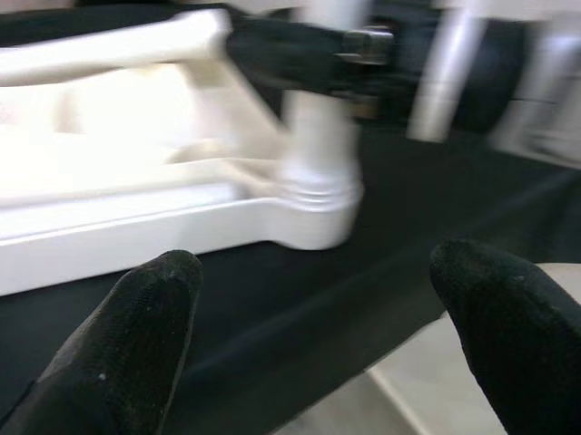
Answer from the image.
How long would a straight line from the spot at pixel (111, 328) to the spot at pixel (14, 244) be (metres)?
I'd say 0.135 m.
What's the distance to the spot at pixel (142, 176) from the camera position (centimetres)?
It's about 22.0 cm away.
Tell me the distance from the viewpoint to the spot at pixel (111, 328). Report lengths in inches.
2.5 in, roughly.
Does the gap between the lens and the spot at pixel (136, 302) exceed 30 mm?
yes
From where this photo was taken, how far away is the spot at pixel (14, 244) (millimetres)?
It's roughly 161 mm from the lens.
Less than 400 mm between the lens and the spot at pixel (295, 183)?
yes
